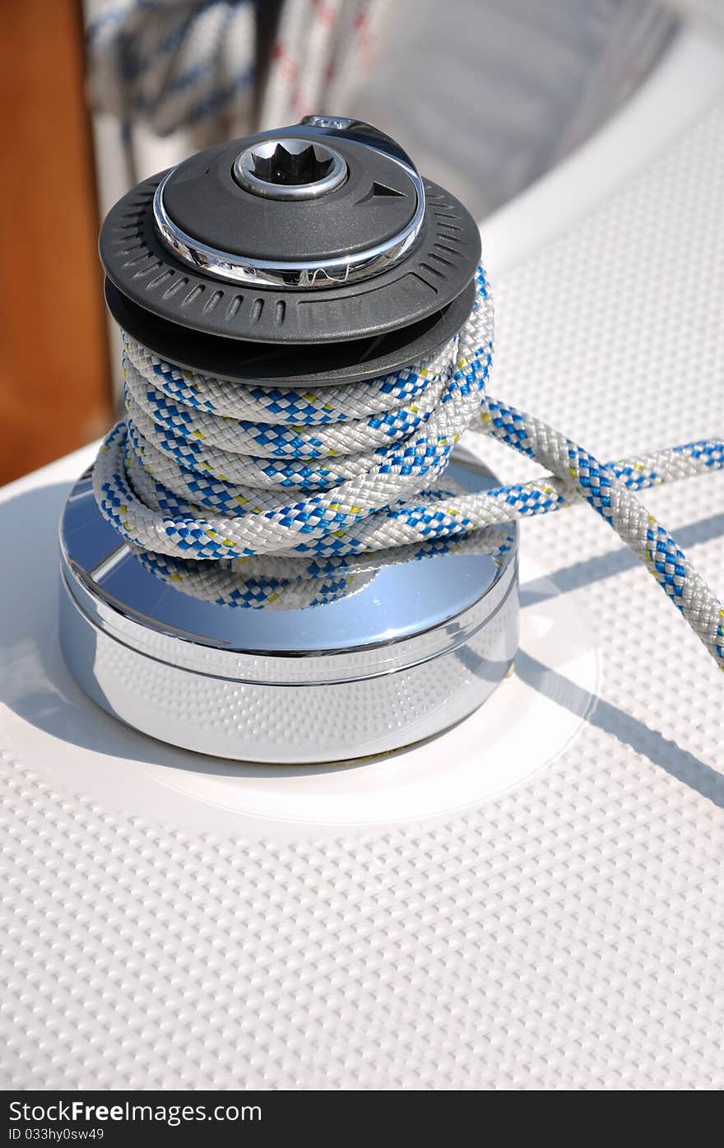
Please estimate how far the winch top cap at 293,240 lies from the spot at 225,170.
approximately 1.6 inches
How far does the spot at 225,170 lie from the point of view of this shot?
approximately 22.4 inches
Give me the depth of the winch top cap at 293,240.
approximately 21.4 inches
is the spot at 45,820 further away than 43 inches from cam
(Y/N)
N
Along the viewing direction, how far away is the spot at 447,843?
approximately 23.9 inches
